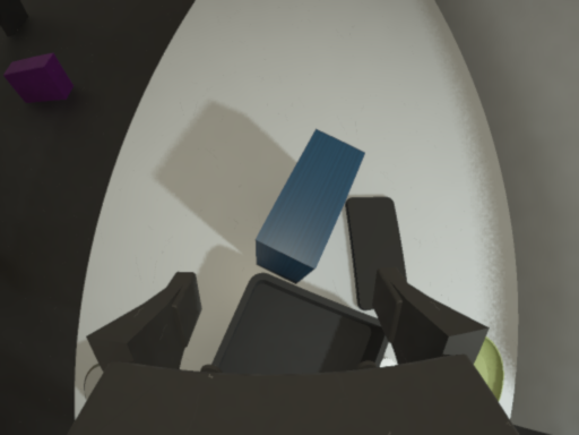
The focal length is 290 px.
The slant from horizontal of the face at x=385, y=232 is 0°.
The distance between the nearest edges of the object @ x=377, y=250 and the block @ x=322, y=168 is 0.014 m.
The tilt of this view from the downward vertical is 20°.
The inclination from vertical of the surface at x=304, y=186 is 90°.
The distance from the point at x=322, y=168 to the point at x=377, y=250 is 0.155 m.
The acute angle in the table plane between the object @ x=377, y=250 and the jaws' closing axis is 87°.
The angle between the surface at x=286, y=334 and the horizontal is 0°.
